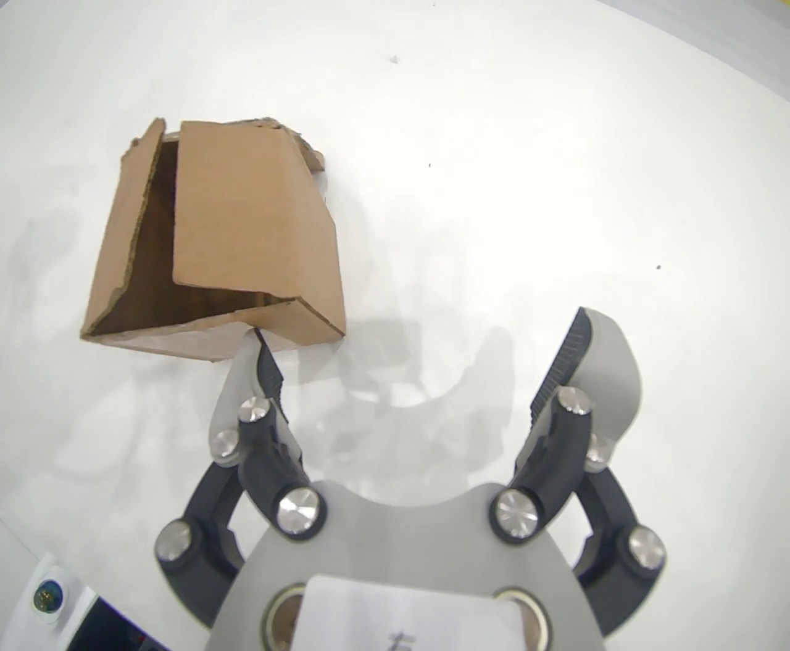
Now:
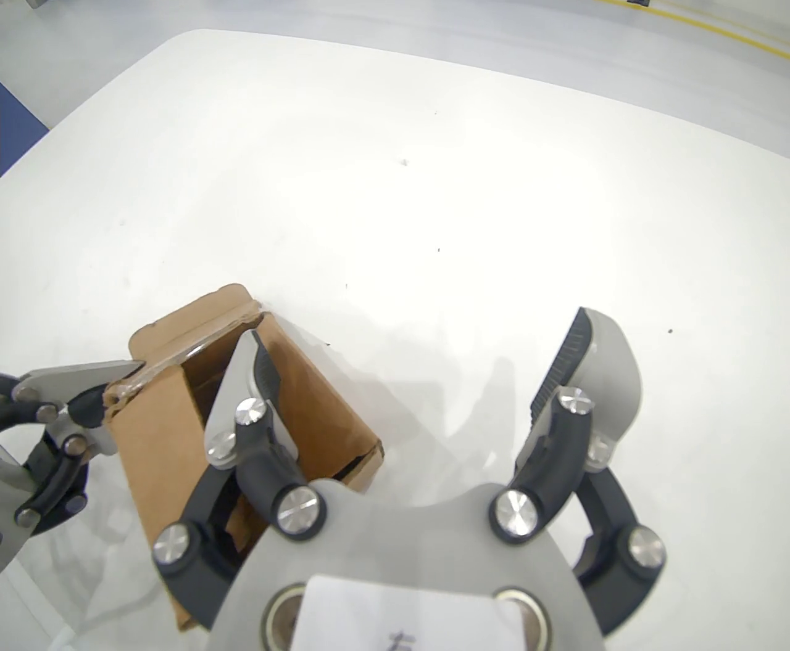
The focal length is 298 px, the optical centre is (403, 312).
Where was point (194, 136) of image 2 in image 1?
[148, 17]
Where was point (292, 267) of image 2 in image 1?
hidden
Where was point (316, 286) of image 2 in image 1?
hidden
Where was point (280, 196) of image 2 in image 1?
[251, 90]
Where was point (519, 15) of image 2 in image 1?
out of view
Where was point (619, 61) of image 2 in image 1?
out of view
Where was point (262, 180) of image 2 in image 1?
[229, 69]
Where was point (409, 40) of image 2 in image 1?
out of view
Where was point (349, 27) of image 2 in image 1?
out of view
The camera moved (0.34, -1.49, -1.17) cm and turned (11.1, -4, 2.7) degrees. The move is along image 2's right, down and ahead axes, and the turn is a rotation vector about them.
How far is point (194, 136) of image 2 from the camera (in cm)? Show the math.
Same point in image 1: (148, 17)
Lens distortion: too large to triangulate
Depth by eye: about 31.8 cm
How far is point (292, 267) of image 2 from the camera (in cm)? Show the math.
Same point in image 1: hidden, so can't triangulate
Depth by eye: about 23.5 cm
